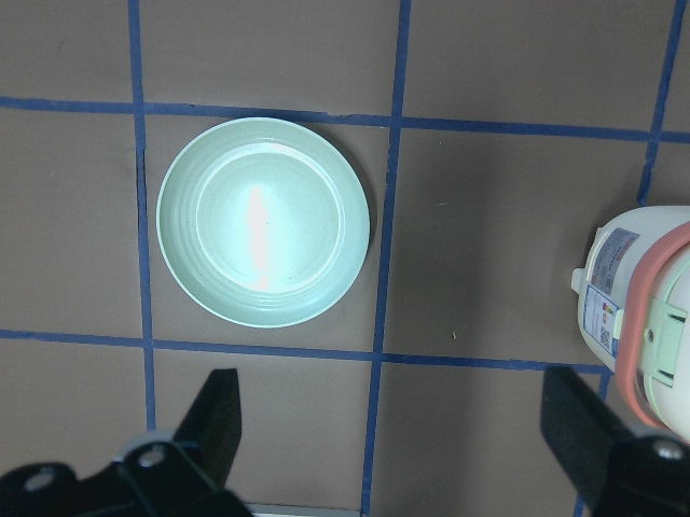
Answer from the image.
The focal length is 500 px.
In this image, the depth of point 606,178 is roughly 478mm.
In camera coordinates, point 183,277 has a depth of 490mm.
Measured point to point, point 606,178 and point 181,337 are 449mm apart.
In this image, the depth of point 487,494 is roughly 541mm.
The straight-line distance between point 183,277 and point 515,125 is 351mm.
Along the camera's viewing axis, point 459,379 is 518mm out.
